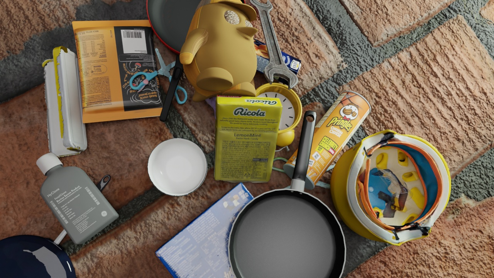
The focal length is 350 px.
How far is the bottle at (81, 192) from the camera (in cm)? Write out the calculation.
Opposite edges: (41, 156), (98, 232)
Physical size across the line of sight ~ 17.9 cm
Apparent size = sqrt((98 - 41)**2 + (232 - 156)**2) = 95 px
Depth = focal length * physical size / apparent size = 350 * 17.9 / 95 = 65.9 cm
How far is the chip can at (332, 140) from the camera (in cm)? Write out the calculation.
Opposite edges: (355, 92), (291, 177)
Physical size across the line of sight ~ 22.3 cm
Apparent size = sqrt((355 - 291)**2 + (177 - 92)**2) = 106 px
Depth = focal length * physical size / apparent size = 350 * 22.3 / 106 = 73.6 cm
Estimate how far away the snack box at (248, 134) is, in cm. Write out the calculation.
Opposite edges: (248, 96), (248, 181)
Physical size across the line of sight ~ 16.7 cm
Apparent size = 181 - 96 = 85 px
Depth = focal length * physical size / apparent size = 350 * 16.7 / 85 = 68.8 cm
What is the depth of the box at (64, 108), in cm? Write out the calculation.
Opposite edges: (60, 46), (69, 155)
Physical size across the line of sight ~ 21.4 cm
Apparent size = sqrt((69 - 60)**2 + (155 - 46)**2) = 109 px
Depth = focal length * physical size / apparent size = 350 * 21.4 / 109 = 68.7 cm
